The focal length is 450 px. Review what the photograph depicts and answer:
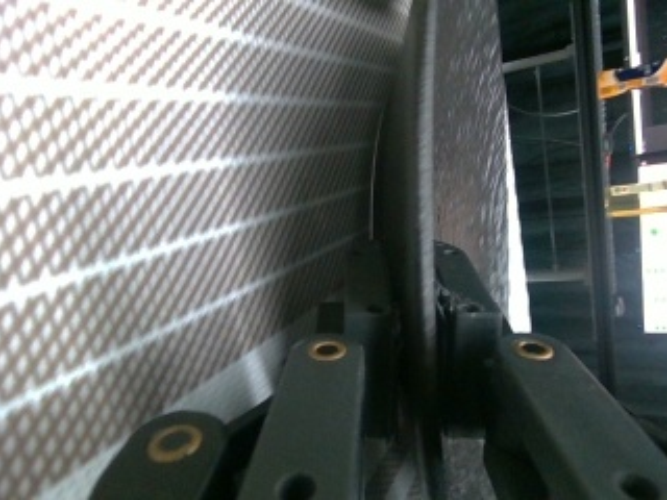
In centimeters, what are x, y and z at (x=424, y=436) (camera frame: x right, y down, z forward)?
(1.6, 3.2, 7.7)

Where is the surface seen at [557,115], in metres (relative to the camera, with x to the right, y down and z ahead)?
(0.781, -0.469, 1.526)

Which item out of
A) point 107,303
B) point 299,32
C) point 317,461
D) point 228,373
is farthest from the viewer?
point 299,32

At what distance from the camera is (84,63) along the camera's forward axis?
0.228 ft

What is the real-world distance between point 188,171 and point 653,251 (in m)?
1.749

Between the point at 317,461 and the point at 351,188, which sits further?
the point at 351,188

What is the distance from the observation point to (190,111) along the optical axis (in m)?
0.087

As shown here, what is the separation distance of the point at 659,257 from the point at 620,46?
696 mm

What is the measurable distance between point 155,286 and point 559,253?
1873 millimetres

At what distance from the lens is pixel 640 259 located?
4.878 feet

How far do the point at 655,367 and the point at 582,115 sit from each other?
4.108ft

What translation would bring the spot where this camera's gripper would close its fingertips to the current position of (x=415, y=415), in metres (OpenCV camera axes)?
(-0.001, 0.023, -0.033)

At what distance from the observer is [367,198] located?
144mm

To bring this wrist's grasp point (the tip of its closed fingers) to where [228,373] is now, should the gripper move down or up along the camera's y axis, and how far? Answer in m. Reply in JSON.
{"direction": "down", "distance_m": 0.019}

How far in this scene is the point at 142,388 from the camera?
0.076m

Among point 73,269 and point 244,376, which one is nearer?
point 73,269

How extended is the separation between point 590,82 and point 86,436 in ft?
3.856

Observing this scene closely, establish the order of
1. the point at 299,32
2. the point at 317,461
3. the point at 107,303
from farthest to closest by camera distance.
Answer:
the point at 299,32, the point at 107,303, the point at 317,461

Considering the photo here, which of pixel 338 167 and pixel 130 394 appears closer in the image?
pixel 130 394

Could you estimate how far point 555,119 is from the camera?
1.536 m

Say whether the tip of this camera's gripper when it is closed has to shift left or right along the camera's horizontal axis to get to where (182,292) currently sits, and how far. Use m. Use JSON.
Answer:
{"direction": "left", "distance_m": 0.043}

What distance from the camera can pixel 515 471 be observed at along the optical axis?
2.50 inches

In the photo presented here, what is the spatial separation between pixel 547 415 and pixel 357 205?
90 millimetres

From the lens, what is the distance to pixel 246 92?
0.100 meters

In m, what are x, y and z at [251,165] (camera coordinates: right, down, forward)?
(-0.018, -0.019, 0.101)

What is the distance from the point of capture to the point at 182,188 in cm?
8.4

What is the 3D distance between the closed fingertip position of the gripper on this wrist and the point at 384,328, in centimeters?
3.6
